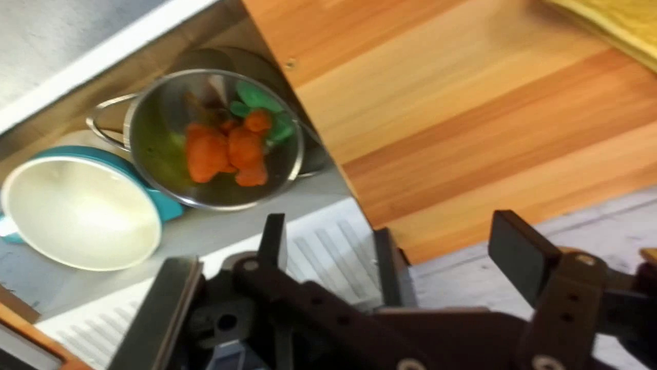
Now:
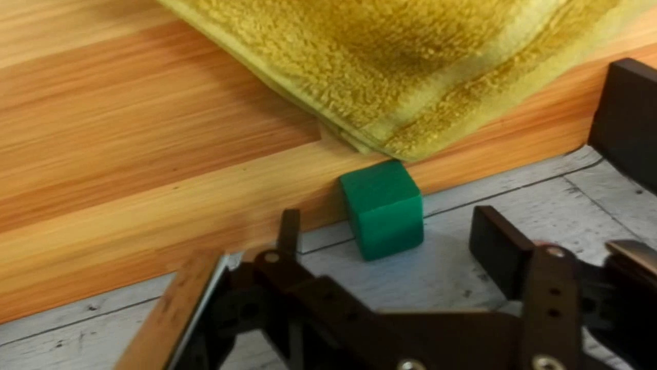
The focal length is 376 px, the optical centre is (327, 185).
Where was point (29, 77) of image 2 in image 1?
[504, 106]
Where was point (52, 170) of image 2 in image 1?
[495, 160]
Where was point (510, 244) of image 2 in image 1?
on the gripper
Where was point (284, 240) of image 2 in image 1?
on the gripper
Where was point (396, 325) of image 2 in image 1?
on the gripper
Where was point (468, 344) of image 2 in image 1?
on the gripper
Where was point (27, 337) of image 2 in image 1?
[453, 271]
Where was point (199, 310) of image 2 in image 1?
on the gripper
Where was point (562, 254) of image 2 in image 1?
on the gripper
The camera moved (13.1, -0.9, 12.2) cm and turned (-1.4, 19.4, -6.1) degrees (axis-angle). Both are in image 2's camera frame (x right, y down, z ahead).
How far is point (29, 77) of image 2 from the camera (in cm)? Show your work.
In image 1: (504, 106)
Lens distortion: small
Without the rotation = (504, 106) rotated by (1.4, -19.4, 6.1) degrees = (373, 115)
Parallax in x = 373 − 29 = 344 px
Pixels from centre = 373 − 327 = 46 px
Depth = (focal length × move right − pixels from centre × move ahead) / parallax = (376 × 13.1 − 46 × 12.2) / 344 = (4925.6 − 561.2) / 344 = 4364.4 / 344 = 12.7 cm
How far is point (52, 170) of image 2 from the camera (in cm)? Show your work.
In image 1: (495, 160)
Lens distortion: small
Without the rotation = (495, 160) rotated by (1.4, -19.4, 6.1) degrees = (360, 163)
Parallax in x = 360 − 52 = 308 px
Pixels from centre = 360 − 327 = 33 px
Depth = (focal length × move right − pixels from centre × move ahead) / parallax = (376 × 13.1 − 33 × 12.2) / 308 = (4925.6 − 402.6) / 308 = 4523 / 308 = 14.7 cm
